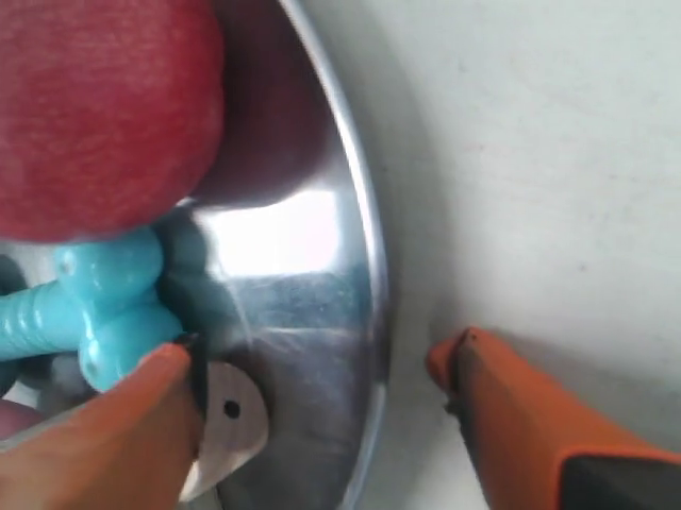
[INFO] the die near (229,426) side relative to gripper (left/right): left
